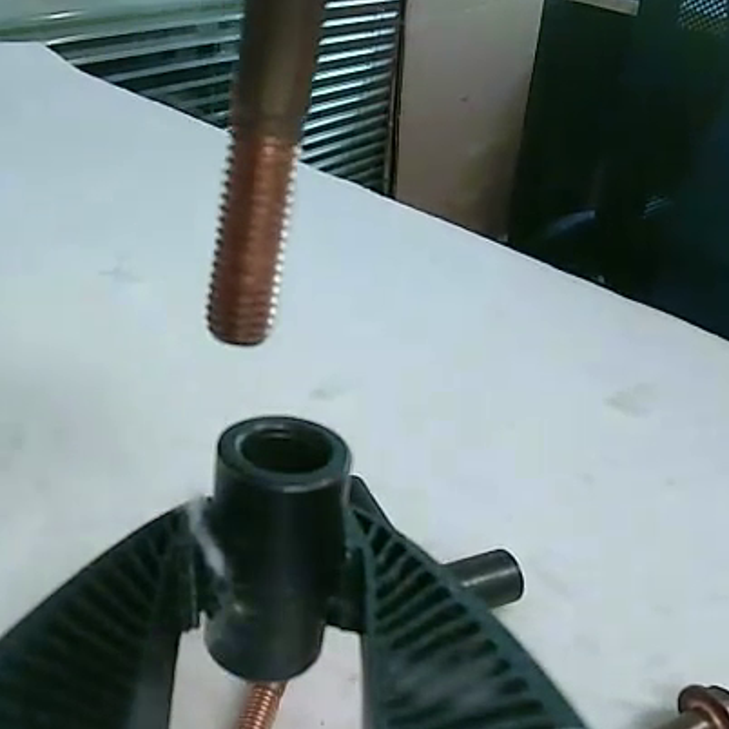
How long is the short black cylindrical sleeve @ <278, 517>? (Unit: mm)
41 mm.
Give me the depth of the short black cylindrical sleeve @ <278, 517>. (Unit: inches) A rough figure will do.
4 in.
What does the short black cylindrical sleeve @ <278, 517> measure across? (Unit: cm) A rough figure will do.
2 cm.
